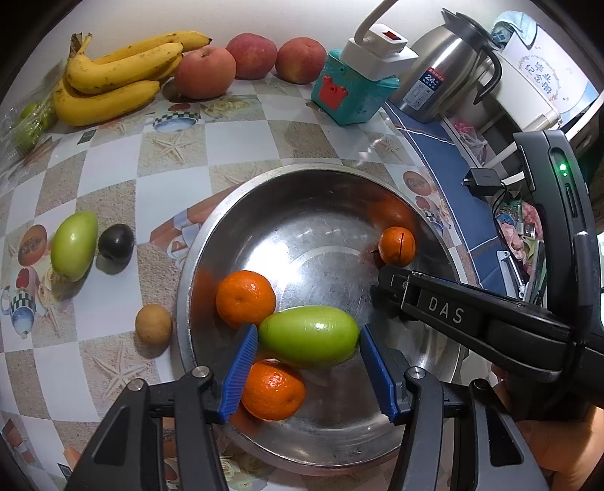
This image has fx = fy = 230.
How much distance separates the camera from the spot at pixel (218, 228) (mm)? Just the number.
134
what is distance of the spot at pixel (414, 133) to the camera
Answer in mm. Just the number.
325
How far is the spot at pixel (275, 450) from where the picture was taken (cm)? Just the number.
10.5
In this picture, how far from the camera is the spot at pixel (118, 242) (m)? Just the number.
0.118
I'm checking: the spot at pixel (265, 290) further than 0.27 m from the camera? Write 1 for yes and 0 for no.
0
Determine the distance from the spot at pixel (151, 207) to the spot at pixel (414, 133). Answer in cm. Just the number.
40.2
